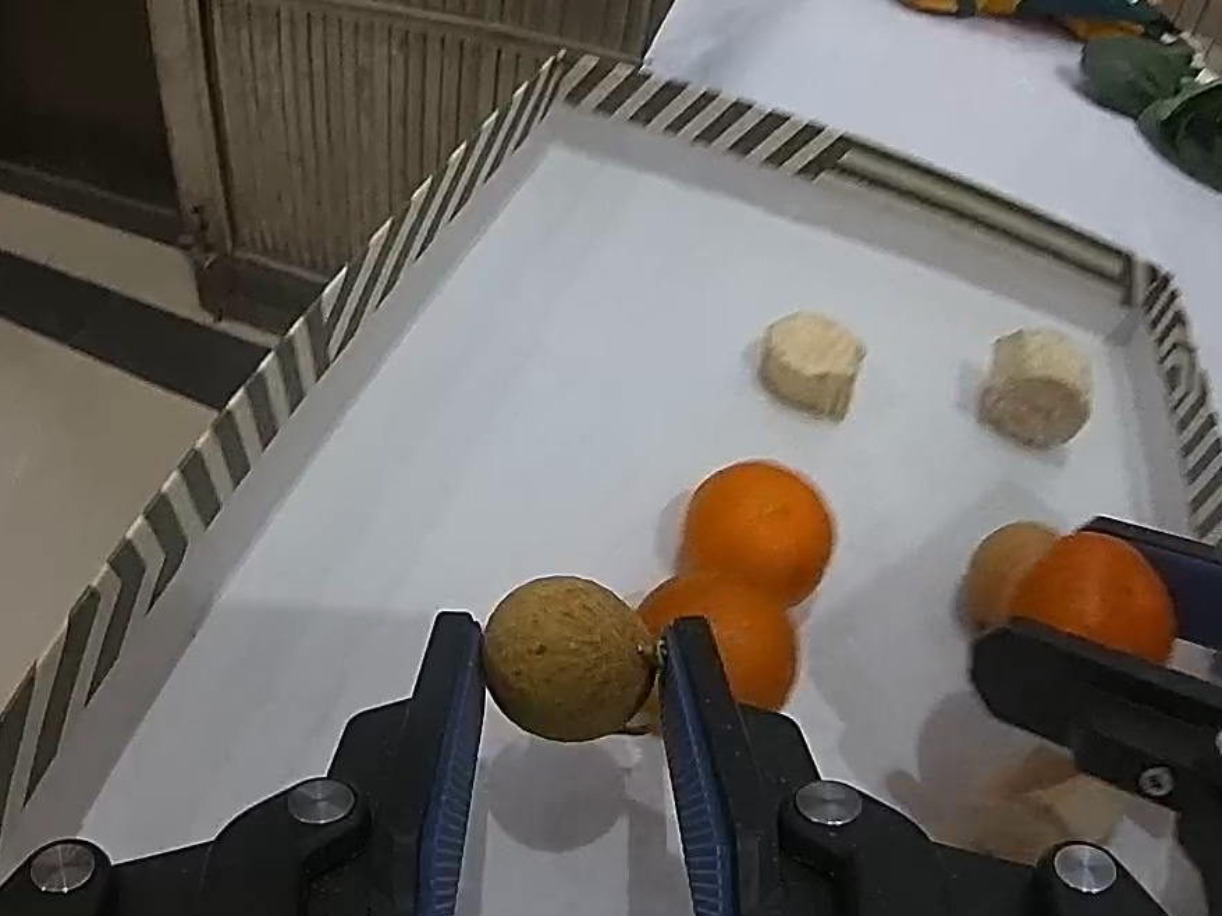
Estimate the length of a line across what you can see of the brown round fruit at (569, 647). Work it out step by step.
Actual size ≈ 2.3 cm
Edge pixels: (569, 577), (569, 741)
Size in pixels = 741 - 577 = 164 px
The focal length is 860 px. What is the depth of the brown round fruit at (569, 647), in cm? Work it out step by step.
Distance from the camera = focal length * actual size / size in pixels = 860 * 2.3 / 164 = 12.1 cm
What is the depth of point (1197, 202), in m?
0.359
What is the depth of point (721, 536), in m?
0.165
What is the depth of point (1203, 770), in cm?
8.5
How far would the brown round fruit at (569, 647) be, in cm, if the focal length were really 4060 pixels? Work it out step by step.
Distance from the camera = focal length * actual size / size in pixels = 4060 * 2.3 / 164 = 56.9 cm
